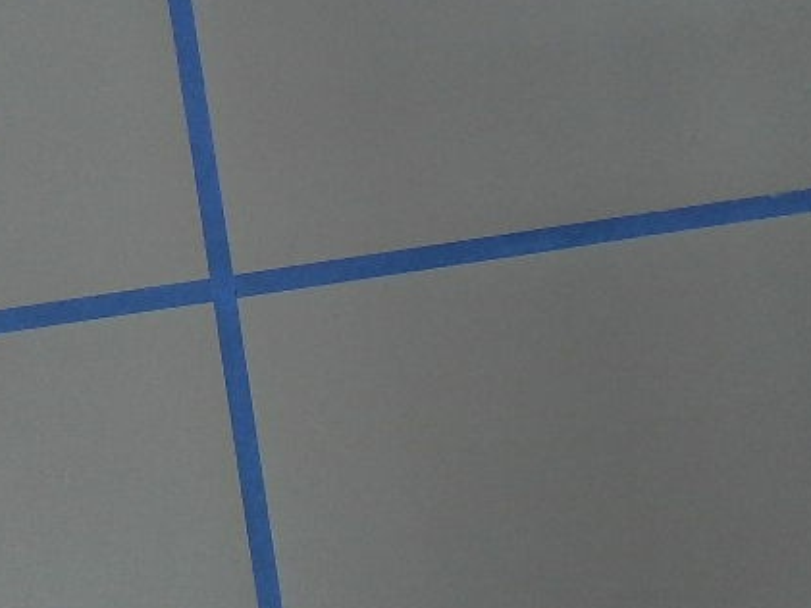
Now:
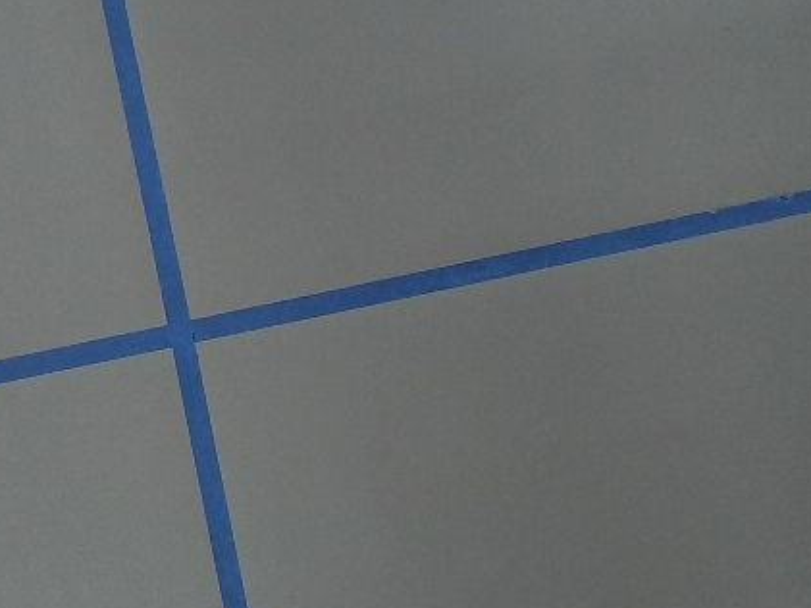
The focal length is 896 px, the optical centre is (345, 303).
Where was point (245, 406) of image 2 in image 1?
[284, 366]
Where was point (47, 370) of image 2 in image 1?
[85, 317]
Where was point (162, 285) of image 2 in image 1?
[206, 238]
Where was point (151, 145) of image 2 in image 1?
[202, 94]
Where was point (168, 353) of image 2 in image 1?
[209, 307]
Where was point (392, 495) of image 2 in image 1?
[427, 463]
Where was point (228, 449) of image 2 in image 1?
[264, 407]
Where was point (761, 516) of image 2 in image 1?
[797, 506]
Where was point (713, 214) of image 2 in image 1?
[770, 198]
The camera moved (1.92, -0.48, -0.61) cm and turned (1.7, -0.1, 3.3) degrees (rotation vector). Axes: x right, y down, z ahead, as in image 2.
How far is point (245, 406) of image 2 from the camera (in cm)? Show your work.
In image 1: (284, 366)
Lens distortion: small
Without the rotation = (284, 366) rotated by (-1.7, 0.1, -3.3) degrees = (290, 396)
Disparity in x = 290 - 245 = 45 px
Pixels from centre = 290 - 345 = -55 px
Depth = (focal length · move right - pixels from centre · move ahead) / disparity = (896 · 1.92 - (-55) · (-0.61)) / 45 = (1720.32 - 33.55) / 45 = 1686.77 / 45 = 37.5 cm
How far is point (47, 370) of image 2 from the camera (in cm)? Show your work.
In image 1: (85, 317)
Lens distortion: small
Without the rotation = (85, 317) rotated by (-1.7, 0.1, -3.3) degrees = (88, 358)
Disparity in x = 88 - 47 = 41 px
Pixels from centre = 88 - 345 = -257 px
Depth = (focal length · move right - pixels from centre · move ahead) / disparity = (896 · 1.92 - (-257) · (-0.61)) / 41 = (1720.32 - 156.77) / 41 = 1563.55 / 41 = 38.1 cm
